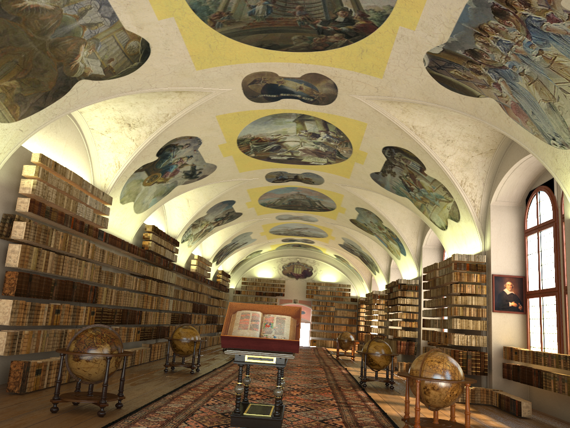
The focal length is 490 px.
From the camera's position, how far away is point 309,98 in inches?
510

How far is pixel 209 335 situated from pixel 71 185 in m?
23.4

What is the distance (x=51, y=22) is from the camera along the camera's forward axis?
27.2 ft

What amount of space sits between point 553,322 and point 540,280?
1.18 metres

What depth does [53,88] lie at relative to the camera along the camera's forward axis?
968 cm

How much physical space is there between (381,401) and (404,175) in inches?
283

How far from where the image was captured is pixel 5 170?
33.3ft

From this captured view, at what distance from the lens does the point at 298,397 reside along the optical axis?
1137cm

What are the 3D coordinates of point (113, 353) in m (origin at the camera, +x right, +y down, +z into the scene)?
(-2.89, 2.18, 8.31)

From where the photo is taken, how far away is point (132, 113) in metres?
13.0

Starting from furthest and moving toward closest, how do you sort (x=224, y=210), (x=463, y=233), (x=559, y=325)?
(x=224, y=210), (x=463, y=233), (x=559, y=325)

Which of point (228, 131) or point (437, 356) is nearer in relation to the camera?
point (437, 356)

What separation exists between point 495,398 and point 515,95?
7.36m

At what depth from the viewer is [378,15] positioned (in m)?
9.04

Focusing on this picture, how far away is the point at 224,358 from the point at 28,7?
15959 millimetres

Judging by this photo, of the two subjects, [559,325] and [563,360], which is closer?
[563,360]

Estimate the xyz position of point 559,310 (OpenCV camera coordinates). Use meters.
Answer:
(6.26, 1.98, 11.27)

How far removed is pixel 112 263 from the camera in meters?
14.3

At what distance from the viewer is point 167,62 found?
10.7 m

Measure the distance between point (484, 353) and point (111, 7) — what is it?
11.6m

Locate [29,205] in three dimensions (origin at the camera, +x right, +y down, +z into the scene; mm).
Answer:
(-5186, -365, 10029)

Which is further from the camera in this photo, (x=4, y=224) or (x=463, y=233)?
(x=463, y=233)

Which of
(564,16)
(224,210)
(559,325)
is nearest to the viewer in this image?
(564,16)
